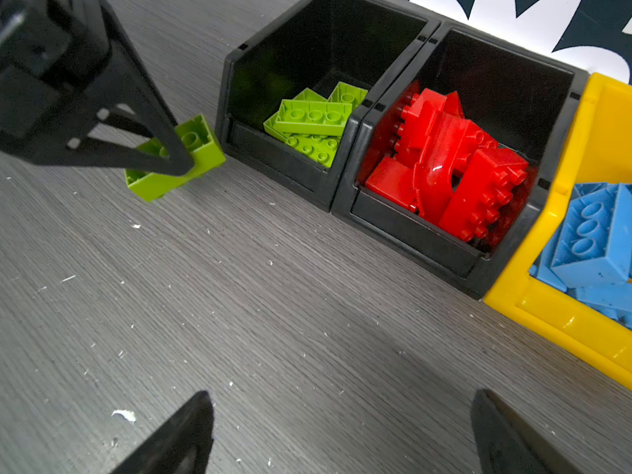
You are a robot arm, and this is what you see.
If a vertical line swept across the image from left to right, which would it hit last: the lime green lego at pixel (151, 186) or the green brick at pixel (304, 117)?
the green brick
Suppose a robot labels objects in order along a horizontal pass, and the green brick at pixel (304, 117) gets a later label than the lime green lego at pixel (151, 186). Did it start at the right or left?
left
